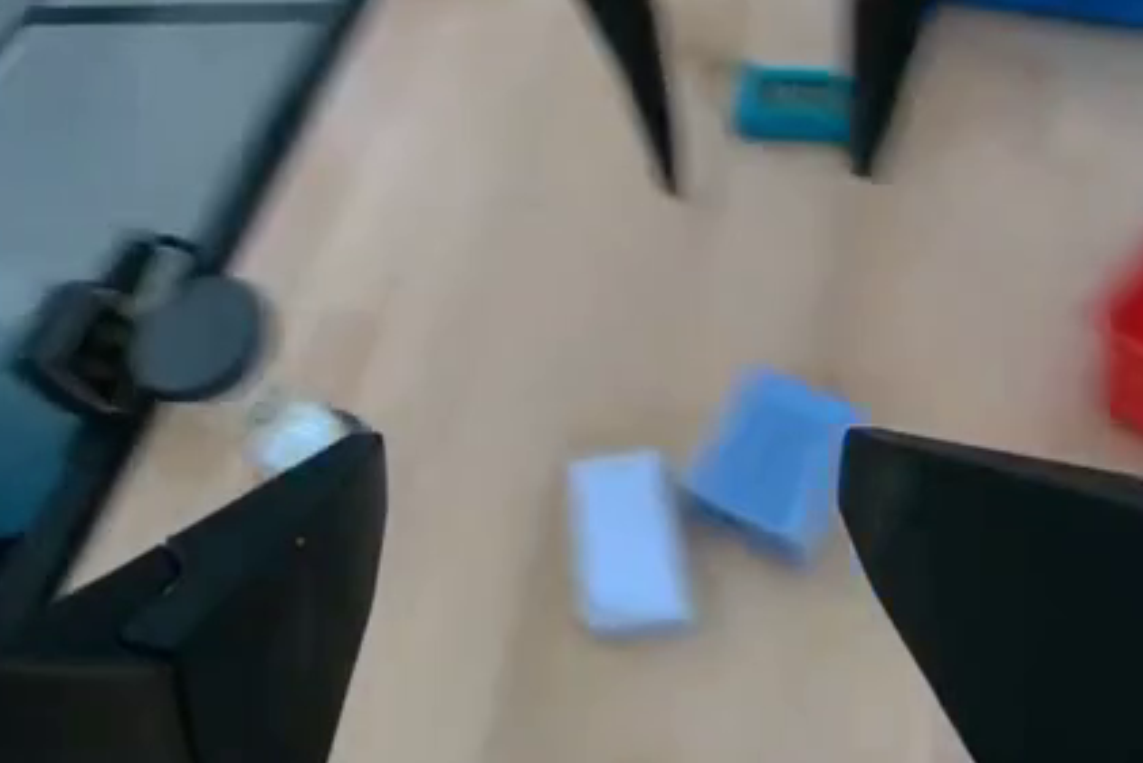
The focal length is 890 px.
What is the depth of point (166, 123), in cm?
177.3
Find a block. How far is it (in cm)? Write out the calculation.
Position in the image: (628, 538)
Endpoints: (614, 454), (640, 634)
Apparent size = √((640 − 614)² + (634 − 454)²) = 182 px
True size ≈ 6.4 cm
Depth = focal length × true size ÷ apparent size = 890 × 6.4 ÷ 182 = 31.3 cm
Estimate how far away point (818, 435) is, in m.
0.303
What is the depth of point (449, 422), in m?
0.367
